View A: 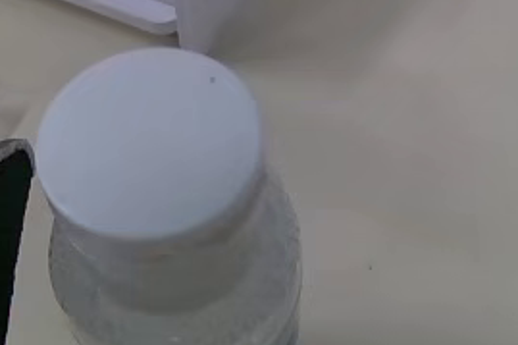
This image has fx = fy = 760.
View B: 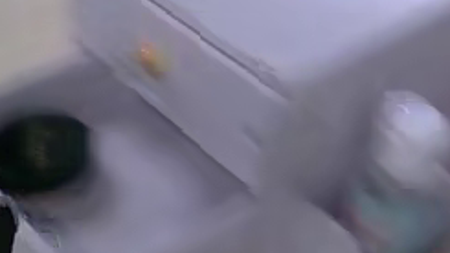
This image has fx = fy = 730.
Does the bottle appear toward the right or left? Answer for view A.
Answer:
left
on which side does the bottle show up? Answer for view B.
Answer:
right
